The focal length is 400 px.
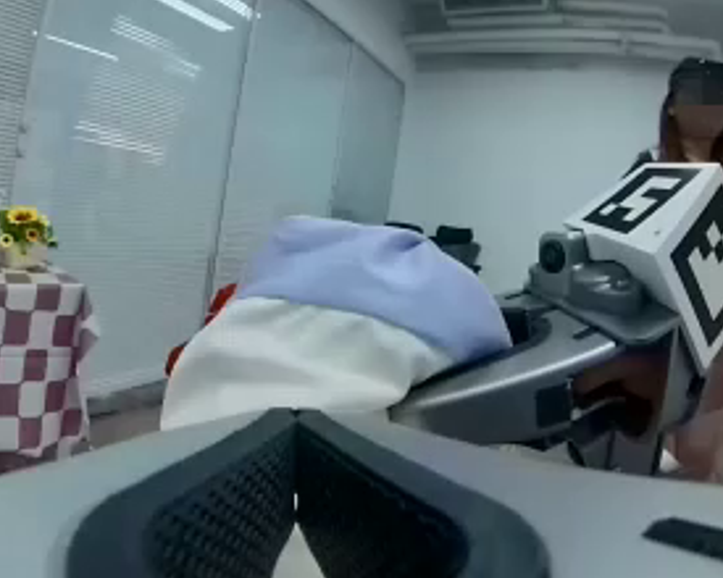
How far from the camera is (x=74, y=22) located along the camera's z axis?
1.077m

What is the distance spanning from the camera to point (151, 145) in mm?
1576

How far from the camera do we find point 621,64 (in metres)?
3.085

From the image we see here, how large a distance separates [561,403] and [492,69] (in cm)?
417.9

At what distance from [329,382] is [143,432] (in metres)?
1.824

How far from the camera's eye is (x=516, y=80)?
3.444 metres

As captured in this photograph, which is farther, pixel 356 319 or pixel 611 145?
pixel 611 145

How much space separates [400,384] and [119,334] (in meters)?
1.959

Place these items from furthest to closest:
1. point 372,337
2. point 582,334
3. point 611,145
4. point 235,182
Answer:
point 611,145 → point 235,182 → point 582,334 → point 372,337

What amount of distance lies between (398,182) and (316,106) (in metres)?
1.559

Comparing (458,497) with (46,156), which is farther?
(46,156)

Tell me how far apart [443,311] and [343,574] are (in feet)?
0.330

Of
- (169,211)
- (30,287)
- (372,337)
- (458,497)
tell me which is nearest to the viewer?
(458,497)

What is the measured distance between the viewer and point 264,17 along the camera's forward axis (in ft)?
6.270

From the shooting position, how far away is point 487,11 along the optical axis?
9.453ft

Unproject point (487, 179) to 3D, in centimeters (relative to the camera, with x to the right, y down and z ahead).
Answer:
(121.6, -100.1, 365.1)

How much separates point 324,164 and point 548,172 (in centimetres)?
209.6

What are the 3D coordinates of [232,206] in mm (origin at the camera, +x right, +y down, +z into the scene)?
(-727, -463, 2129)

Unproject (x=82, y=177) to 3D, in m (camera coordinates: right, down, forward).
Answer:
(-1.144, -0.435, 1.338)

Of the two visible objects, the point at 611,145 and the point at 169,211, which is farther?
the point at 611,145

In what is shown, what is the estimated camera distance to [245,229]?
227.6 cm

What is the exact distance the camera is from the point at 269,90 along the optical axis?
212.8cm

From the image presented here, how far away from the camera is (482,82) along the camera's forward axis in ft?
11.688
